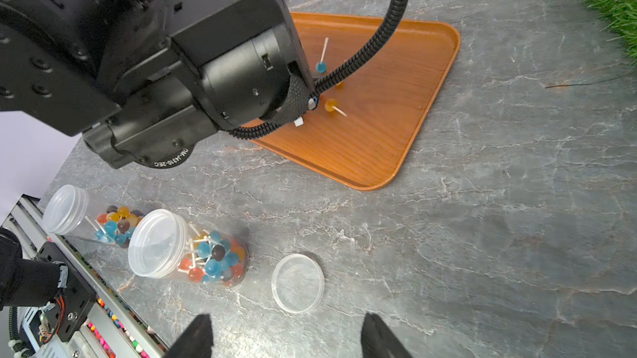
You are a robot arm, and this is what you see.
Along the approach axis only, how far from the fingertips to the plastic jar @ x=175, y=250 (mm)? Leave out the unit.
113

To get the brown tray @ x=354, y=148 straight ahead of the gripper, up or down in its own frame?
down

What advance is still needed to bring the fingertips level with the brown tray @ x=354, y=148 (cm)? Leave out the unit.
24

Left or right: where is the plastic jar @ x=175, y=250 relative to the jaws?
left

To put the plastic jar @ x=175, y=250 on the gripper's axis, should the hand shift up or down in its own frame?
down

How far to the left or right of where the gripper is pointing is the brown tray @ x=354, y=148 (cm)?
8 to the right

